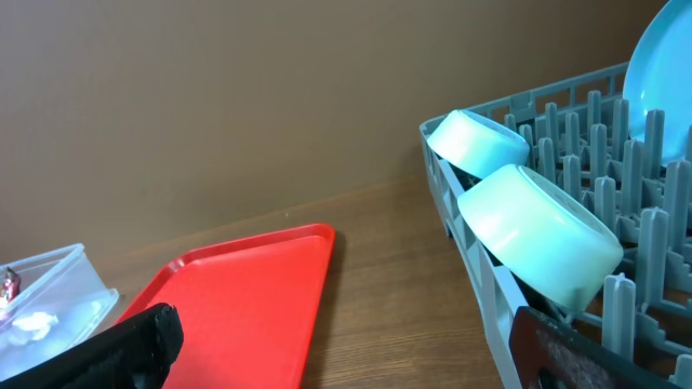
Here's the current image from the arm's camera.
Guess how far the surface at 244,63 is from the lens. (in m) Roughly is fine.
0.56 meters

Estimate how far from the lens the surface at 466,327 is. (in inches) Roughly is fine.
12 inches

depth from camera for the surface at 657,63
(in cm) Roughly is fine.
39 centimeters

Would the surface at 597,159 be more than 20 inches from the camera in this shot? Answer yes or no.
No

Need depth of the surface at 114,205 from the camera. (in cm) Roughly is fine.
68 centimeters

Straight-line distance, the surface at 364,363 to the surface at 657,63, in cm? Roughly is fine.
46 centimeters

